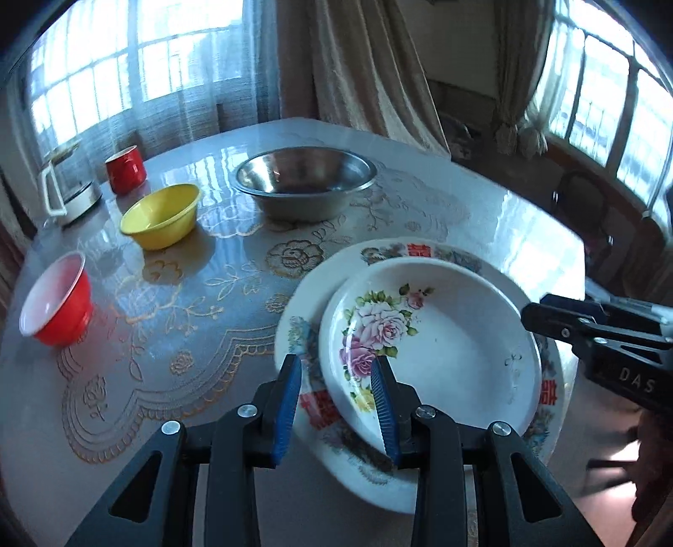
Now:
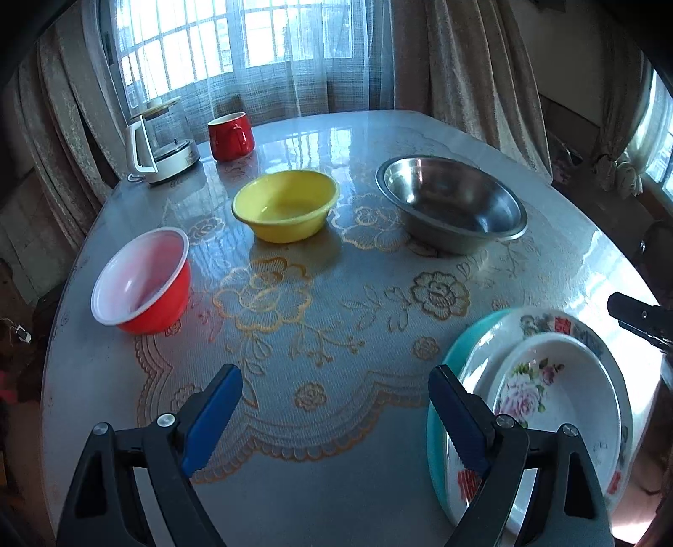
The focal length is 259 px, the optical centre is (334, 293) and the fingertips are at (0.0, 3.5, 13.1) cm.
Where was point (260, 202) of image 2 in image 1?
[142, 217]
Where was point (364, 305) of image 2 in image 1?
[224, 280]
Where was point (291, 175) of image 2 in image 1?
[167, 191]
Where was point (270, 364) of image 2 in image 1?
[150, 343]
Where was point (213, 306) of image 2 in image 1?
[110, 311]
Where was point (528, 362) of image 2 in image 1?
[383, 290]
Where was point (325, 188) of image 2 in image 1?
[192, 196]
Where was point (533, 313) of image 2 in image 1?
[378, 245]
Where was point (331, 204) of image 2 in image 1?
[193, 205]
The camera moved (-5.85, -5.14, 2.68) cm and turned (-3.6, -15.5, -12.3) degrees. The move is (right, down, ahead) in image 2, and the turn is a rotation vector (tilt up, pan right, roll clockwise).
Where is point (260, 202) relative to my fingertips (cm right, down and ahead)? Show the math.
Same point in image 1: (142, 217)
Lens distortion: too large to triangulate
Estimated depth ≈ 28.9 cm
Right of the camera ≈ -8.8 cm
Down from the camera ≈ -11.0 cm
From the fingertips = (right, down, depth) - fingertips = (-8.8, -11.0, 28.9) - (0.0, 3.5, 13.1) = (-8.8, -14.5, 15.8) cm
Between the fingers? no
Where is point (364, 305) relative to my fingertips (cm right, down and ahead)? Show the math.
Same point in image 1: (224, 280)
Lens distortion: too large to triangulate
Estimated depth ≈ 21.5 cm
Right of the camera = (x - centre x) × depth / focal length = (364 - 334) × 21.5 / 259 = 2.5 cm
Down from the camera = (y - centre y) × depth / focal length = (305 - 293) × 21.5 / 259 = 1.0 cm
From the fingertips = (right, down, depth) - fingertips = (2.5, 1.0, 21.5) - (0.0, 3.5, 13.1) = (2.5, -2.5, 8.4) cm
Between the fingers? no
